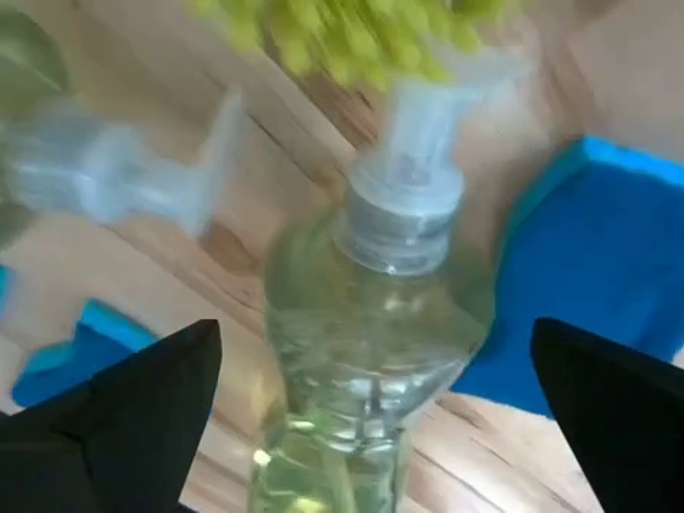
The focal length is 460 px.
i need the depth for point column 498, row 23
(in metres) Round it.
0.11 m
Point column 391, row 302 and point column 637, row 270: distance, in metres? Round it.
0.08 m
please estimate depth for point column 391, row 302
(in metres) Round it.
0.11 m
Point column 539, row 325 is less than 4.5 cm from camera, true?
no
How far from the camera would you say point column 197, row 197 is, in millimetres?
116 mm
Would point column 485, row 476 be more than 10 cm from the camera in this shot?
yes
